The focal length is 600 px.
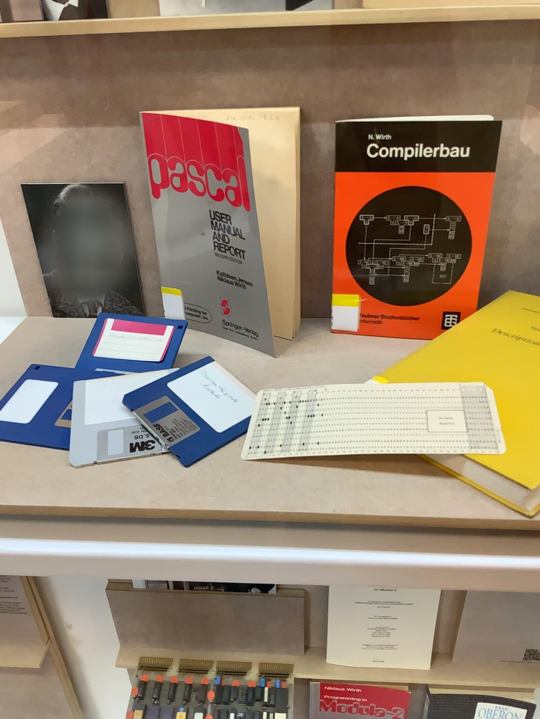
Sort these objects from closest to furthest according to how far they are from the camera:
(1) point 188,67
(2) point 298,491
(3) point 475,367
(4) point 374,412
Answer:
(2) point 298,491, (4) point 374,412, (3) point 475,367, (1) point 188,67

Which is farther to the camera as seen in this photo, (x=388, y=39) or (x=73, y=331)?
(x=73, y=331)

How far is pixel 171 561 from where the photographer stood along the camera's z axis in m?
0.45

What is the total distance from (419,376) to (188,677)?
2.49ft

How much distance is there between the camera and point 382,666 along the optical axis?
0.99 metres

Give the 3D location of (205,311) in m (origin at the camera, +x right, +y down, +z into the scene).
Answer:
(-0.07, -0.04, 0.62)

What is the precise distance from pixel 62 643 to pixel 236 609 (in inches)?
15.0

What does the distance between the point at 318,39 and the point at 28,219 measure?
338mm

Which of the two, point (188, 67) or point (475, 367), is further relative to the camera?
point (188, 67)

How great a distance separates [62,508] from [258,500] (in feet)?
0.46

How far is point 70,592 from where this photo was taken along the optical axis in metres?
1.03

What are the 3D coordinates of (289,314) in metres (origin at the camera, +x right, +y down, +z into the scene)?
(0.02, -0.04, 0.62)

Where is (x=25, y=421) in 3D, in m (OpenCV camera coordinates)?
(-0.20, 0.06, 0.49)

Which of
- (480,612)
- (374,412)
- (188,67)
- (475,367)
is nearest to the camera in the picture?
(374,412)

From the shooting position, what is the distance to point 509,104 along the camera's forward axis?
21.0 inches

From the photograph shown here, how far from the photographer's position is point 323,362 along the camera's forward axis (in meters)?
0.57

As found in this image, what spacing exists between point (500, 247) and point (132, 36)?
1.33ft

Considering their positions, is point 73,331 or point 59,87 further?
point 73,331

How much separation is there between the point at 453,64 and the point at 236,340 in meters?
0.32

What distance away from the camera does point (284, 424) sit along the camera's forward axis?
18.8 inches

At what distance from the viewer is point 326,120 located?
0.55 meters

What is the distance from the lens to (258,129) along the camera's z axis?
521 mm

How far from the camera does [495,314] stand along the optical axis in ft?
1.85
